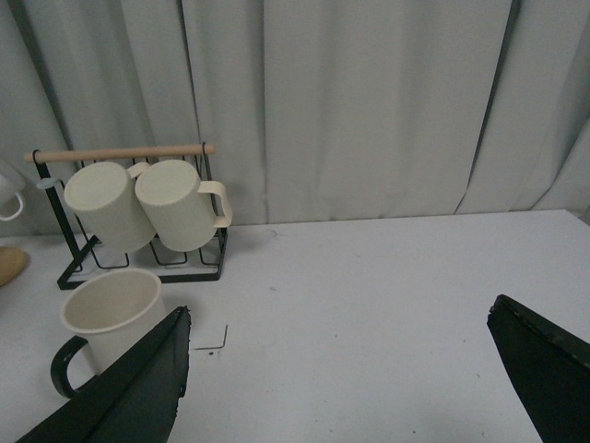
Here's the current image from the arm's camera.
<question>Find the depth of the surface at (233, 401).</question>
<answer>Somewhere near 35.9cm.</answer>
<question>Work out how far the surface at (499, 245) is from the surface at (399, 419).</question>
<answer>It's about 35.7cm.</answer>
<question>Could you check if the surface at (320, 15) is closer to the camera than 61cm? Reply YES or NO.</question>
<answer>YES</answer>
